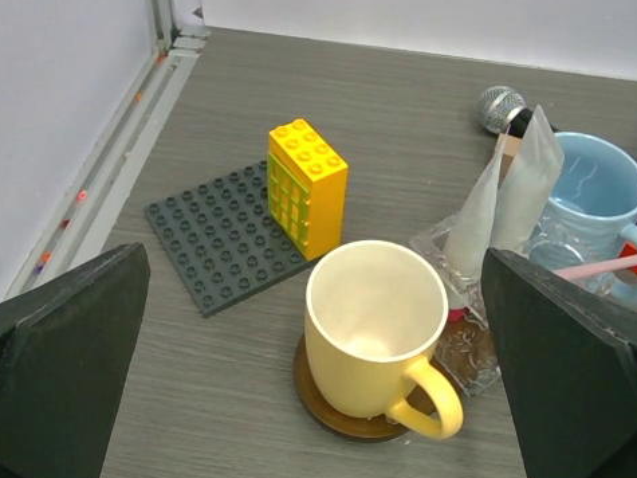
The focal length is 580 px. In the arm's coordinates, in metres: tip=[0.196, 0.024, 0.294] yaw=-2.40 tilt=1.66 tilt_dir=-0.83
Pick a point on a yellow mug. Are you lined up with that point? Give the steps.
Yellow mug: pixel (376, 313)
Where the gripper would land if it went straight down: below the picture
Gap right in the picture ≈ 0.051 m
Gap up in the picture ≈ 0.127 m
Picture right, in the arm's axes = (cos(yaw), sin(yaw)) = (cos(-2.40), sin(-2.40)) = (-0.737, -0.675)
Picture up, in the arm's axes = (-sin(yaw), cos(yaw)) = (0.675, -0.737)
Move = gap right × picture right + gap up × picture up = 0.051 × (-0.737, -0.675) + 0.127 × (0.675, -0.737) = (0.048, -0.128) m
Goal = tip + move = (0.196, 0.024) + (0.048, -0.128) = (0.244, -0.104) m
Distance to move = √(0.048² + (-0.128)²) = 0.137 m
Lined up (within 0.02 m)? 0.137 ≥ 0.02, so no
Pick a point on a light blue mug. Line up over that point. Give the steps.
Light blue mug: pixel (597, 199)
Where the gripper would land if it went straight down: below the picture
Gap right in the picture ≈ 0.243 m
Gap up in the picture ≈ 0.239 m
Picture right, in the arm's axes = (cos(yaw), sin(yaw)) = (cos(-2.40), sin(-2.40)) = (-0.737, -0.675)
Picture up, in the arm's axes = (-sin(yaw), cos(yaw)) = (0.675, -0.737)
Move = gap right × picture right + gap up × picture up = 0.243 × (-0.737, -0.675) + 0.239 × (0.675, -0.737) = (-0.018, -0.340) m
Goal = tip + move = (0.196, 0.024) + (-0.018, -0.340) = (0.178, -0.316) m
Distance to move = √((-0.018)² + (-0.340)²) = 0.340 m
Lined up before the move (within 0.02 m)? 0.340 ≥ 0.02, so no
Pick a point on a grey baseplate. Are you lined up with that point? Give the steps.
Grey baseplate: pixel (234, 254)
Where the gripper would land if it went straight down: below the picture
Gap right in the picture ≈ -0.057 m
Gap up in the picture ≈ 0.216 m
Picture right, in the arm's axes = (cos(yaw), sin(yaw)) = (cos(-2.40), sin(-2.40)) = (-0.737, -0.675)
Picture up, in the arm's axes = (-sin(yaw), cos(yaw)) = (0.675, -0.737)
Move = gap right × picture right + gap up × picture up = -0.057 × (-0.737, -0.675) + 0.216 × (0.675, -0.737) = (0.188, -0.121) m
Goal = tip + move = (0.196, 0.024) + (0.188, -0.121) = (0.384, -0.097) m
Distance to move = √(0.188² + (-0.121)²) = 0.224 m
Lined up (within 0.02 m)? 0.224 ≥ 0.02, so no
